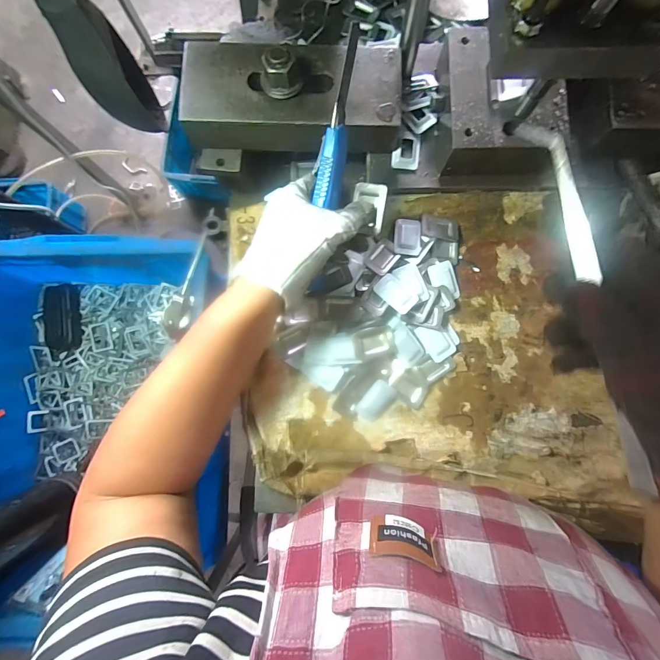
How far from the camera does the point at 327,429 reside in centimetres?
32.8

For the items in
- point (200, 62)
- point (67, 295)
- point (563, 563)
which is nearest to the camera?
point (563, 563)

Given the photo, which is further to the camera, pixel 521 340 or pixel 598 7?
pixel 521 340

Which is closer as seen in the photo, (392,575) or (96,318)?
(392,575)

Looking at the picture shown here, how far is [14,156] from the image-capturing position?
1.221 meters

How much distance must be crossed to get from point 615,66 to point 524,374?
9.76 inches

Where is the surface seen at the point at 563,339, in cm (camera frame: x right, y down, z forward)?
(17.2, 0.7, 24.5)

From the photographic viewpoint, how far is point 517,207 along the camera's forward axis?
33.8cm

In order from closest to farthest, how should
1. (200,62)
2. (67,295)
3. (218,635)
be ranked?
(218,635) → (200,62) → (67,295)

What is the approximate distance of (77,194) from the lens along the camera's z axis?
1.201 meters

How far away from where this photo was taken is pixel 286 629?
180mm

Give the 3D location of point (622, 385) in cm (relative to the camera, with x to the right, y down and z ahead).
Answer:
(18.7, 3.6, 21.3)

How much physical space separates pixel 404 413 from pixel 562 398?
159 mm

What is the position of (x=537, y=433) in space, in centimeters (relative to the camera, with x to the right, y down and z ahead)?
(20.6, 10.3, 33.0)

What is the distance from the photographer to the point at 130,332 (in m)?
0.567

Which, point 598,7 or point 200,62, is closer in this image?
point 598,7

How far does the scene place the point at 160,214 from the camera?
126.2cm

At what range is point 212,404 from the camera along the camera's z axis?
0.890ft

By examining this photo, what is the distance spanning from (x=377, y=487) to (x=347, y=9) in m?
0.510

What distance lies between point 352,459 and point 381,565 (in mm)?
121

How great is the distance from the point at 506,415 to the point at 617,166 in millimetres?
268

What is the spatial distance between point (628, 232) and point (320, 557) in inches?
15.17

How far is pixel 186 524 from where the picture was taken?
259mm
